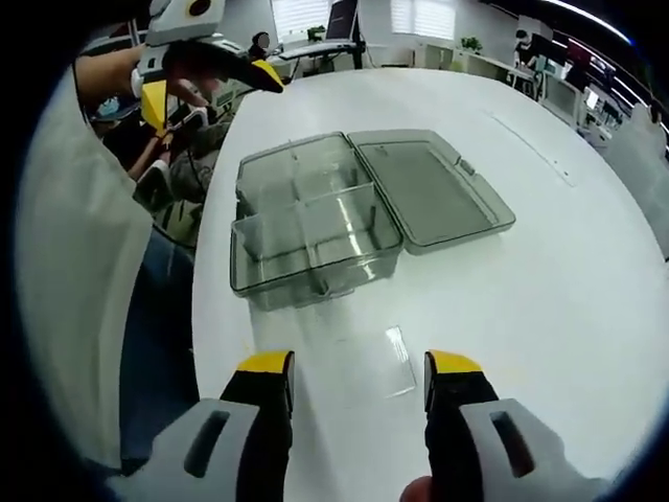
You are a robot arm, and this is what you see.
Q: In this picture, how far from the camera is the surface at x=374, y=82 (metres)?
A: Roughly 0.483 m.
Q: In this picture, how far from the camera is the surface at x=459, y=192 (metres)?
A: Roughly 0.199 m.
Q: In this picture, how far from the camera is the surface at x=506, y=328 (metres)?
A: Roughly 0.140 m.
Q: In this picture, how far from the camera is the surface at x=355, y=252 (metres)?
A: Roughly 0.187 m.
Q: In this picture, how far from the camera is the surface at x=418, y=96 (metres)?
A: Roughly 0.400 m.
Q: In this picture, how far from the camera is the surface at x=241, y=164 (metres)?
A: Roughly 0.199 m.
